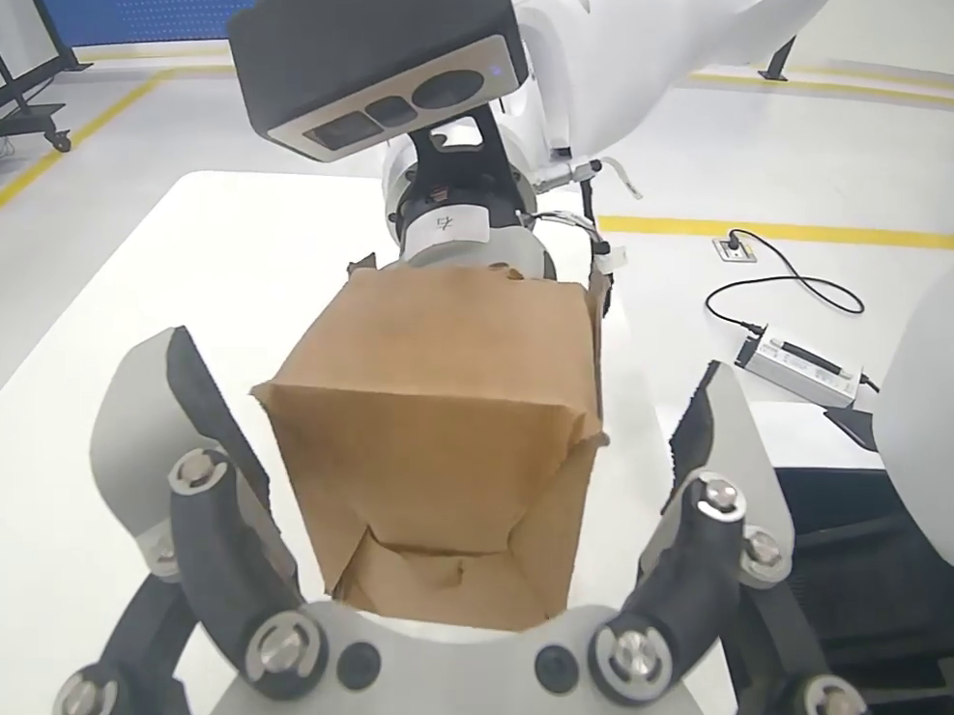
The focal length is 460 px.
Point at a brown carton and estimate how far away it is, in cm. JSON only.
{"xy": [437, 427], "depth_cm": 10.0}
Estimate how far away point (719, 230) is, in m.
1.64
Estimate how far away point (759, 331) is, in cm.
124.1
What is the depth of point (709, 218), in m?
1.70
